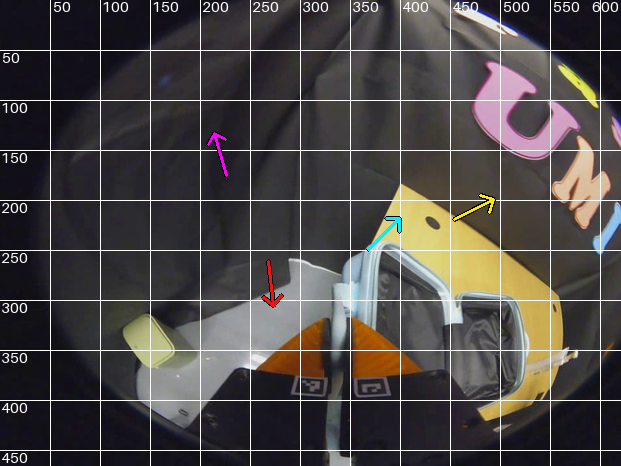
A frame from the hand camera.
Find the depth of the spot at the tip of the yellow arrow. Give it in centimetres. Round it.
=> 46 cm
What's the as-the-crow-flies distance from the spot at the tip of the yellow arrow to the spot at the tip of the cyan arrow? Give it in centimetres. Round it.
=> 35 cm
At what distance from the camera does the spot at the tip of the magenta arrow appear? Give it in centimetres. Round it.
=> 38 cm
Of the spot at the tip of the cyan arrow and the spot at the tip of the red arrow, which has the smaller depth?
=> the spot at the tip of the cyan arrow
